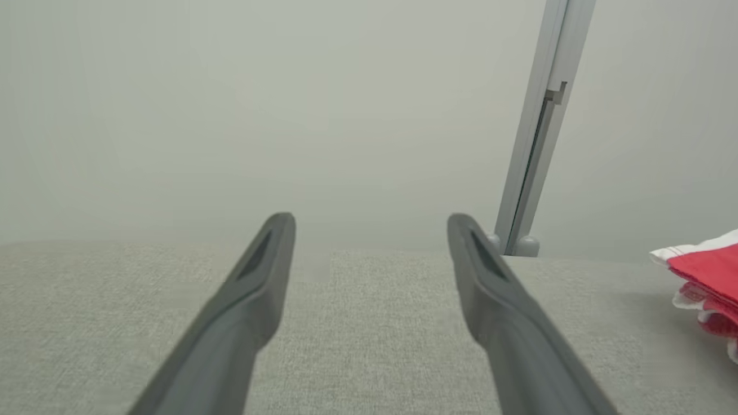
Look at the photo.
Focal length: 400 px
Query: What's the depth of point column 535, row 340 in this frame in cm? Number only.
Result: 6.9
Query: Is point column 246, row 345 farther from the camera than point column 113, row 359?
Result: No.
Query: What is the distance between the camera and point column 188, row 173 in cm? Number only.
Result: 65.1
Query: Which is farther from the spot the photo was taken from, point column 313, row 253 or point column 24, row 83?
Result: point column 24, row 83
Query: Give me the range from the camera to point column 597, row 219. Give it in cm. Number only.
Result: 67.8
